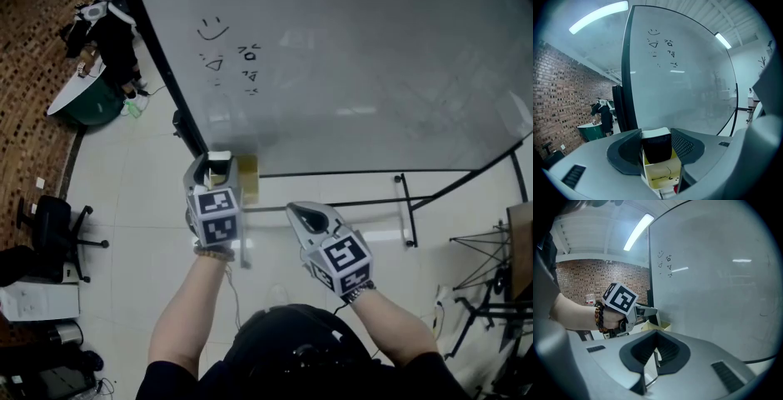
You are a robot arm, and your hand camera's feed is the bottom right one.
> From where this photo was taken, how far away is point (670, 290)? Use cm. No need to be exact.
~25 centimeters
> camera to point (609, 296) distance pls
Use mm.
~113 millimeters
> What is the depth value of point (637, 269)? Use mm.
~2242 millimeters
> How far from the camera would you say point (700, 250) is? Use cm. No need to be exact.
~14 centimeters
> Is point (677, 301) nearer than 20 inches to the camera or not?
yes
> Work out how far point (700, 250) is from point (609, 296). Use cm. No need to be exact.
~31 centimeters
